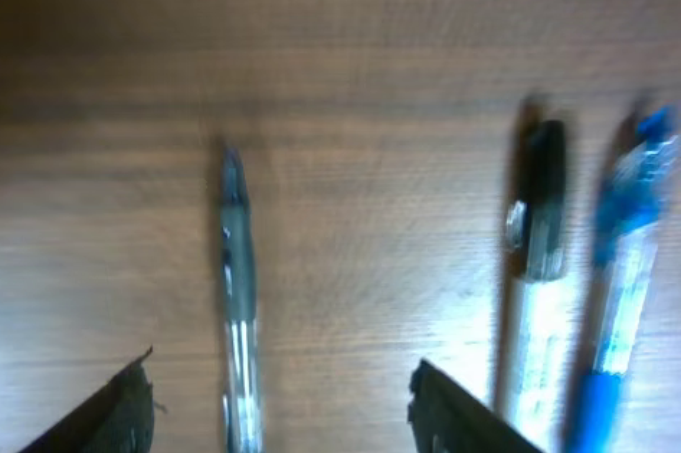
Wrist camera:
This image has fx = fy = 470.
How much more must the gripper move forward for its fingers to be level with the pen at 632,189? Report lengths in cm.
7.0 centimetres forward.
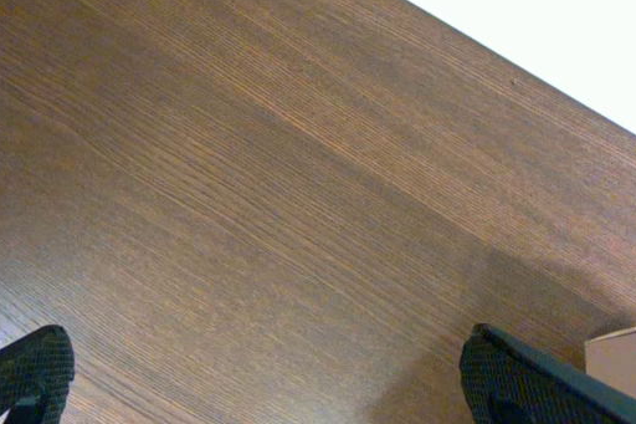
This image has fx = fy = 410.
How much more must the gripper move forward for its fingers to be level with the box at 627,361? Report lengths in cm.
15.5 centimetres forward.
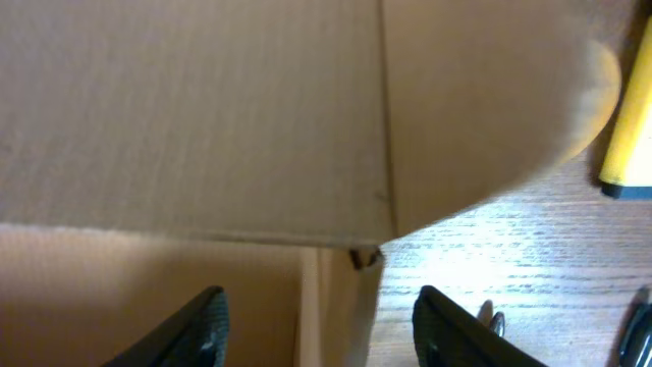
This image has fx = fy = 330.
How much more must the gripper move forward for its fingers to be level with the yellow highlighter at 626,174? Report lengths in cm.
7.3 centimetres forward.
